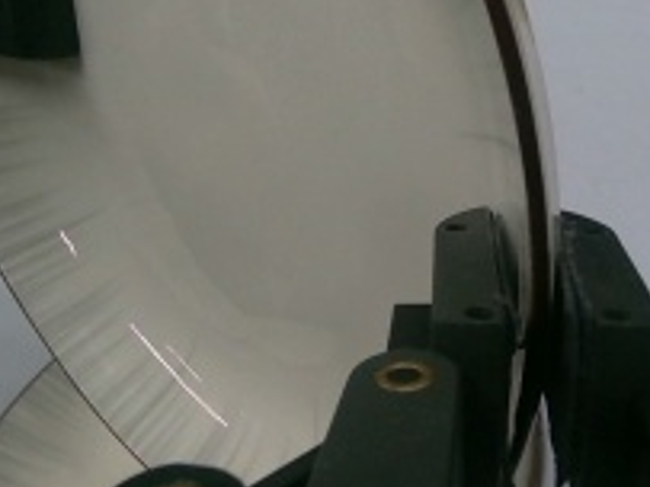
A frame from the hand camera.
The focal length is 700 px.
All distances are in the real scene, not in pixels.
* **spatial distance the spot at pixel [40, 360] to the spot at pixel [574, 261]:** 281 millimetres
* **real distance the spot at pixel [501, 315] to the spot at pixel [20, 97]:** 163 millimetres
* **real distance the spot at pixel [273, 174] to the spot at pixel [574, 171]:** 200 millimetres
